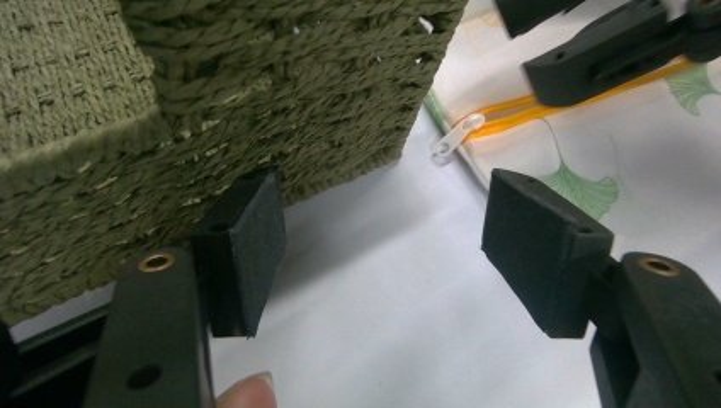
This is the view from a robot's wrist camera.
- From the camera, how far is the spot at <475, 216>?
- Approx. 0.167 m
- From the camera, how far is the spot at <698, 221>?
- Approx. 0.181 m
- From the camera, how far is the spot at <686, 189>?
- Approx. 0.189 m
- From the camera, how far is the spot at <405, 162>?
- Approx. 0.176 m
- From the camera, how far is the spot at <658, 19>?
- Approx. 0.115 m
